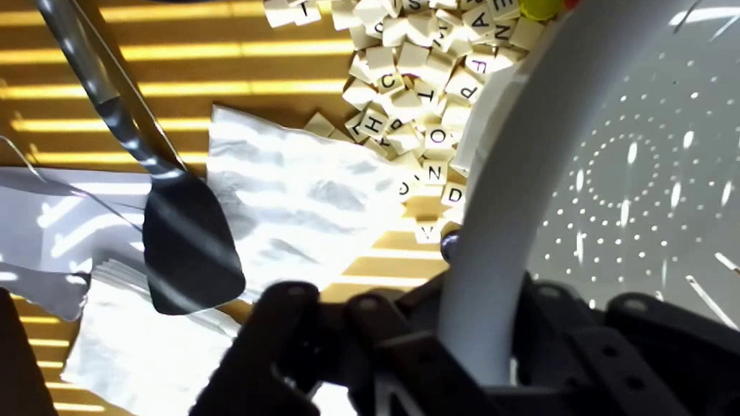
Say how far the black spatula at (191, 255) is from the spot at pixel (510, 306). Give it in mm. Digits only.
368
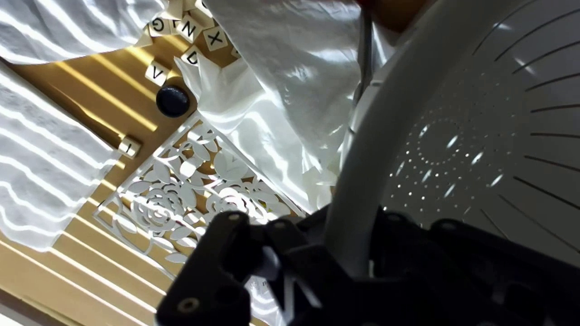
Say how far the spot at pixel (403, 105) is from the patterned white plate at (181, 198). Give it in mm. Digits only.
279
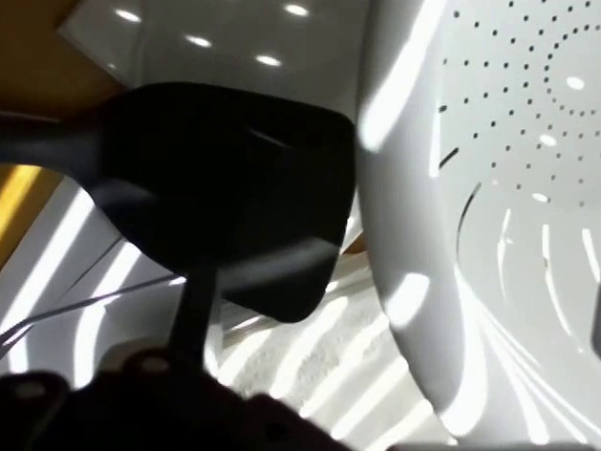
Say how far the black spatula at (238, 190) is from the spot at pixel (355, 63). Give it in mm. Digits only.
76
